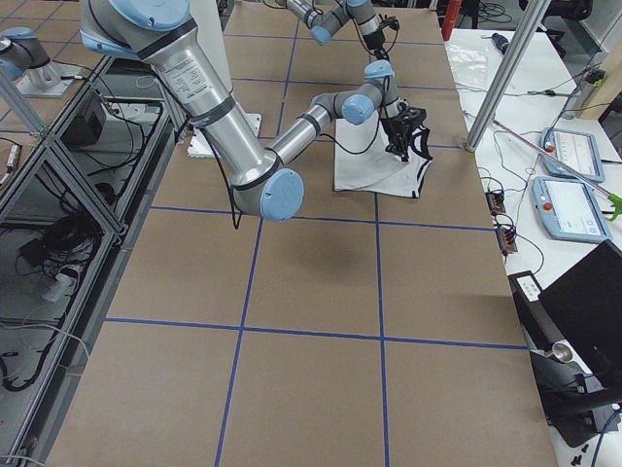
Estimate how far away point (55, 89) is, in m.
1.694
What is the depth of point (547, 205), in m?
1.358
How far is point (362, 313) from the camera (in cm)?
105.1
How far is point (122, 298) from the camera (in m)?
1.076
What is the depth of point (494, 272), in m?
1.126
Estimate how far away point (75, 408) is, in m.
0.908
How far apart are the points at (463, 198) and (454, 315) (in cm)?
46.1
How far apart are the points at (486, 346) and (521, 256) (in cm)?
45.5
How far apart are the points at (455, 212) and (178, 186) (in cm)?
100.7
